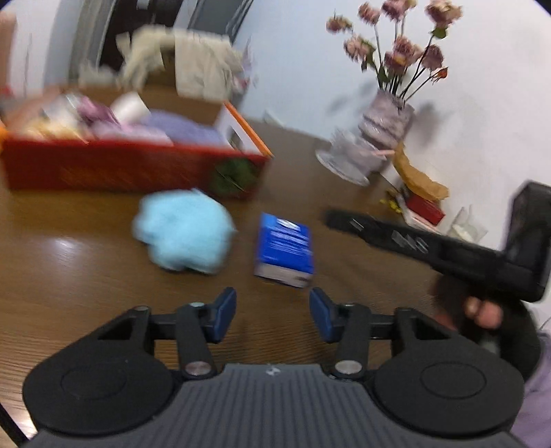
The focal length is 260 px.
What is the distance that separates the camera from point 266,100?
1.514 metres

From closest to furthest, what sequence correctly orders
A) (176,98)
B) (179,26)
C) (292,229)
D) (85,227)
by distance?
(85,227)
(292,229)
(176,98)
(179,26)

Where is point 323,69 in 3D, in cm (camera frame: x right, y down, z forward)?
(22.6, -75.2, 102.3)

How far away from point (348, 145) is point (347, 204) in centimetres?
16.3

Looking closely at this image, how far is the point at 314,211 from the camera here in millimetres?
386

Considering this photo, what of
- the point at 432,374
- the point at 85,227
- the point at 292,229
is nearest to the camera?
the point at 432,374

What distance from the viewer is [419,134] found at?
635 millimetres

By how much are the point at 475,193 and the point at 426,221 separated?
6.38 inches

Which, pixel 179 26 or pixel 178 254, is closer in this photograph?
pixel 178 254

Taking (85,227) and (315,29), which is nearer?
(85,227)

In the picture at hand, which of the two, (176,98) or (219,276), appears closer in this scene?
(219,276)

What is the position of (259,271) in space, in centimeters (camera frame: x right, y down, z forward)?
(-1.4, 3.9, 24.0)

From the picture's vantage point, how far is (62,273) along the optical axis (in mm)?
154

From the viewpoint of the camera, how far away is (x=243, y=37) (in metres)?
2.032

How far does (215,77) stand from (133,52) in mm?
388

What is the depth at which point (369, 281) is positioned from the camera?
306 mm

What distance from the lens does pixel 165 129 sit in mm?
344

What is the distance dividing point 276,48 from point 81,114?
161.3 cm

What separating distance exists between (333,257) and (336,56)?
1045mm

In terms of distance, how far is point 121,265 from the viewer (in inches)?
7.43

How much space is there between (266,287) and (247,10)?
3.071 meters

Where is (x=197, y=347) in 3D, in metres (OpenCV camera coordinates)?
(-0.023, 0.036, 0.070)

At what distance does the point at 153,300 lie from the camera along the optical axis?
180 mm
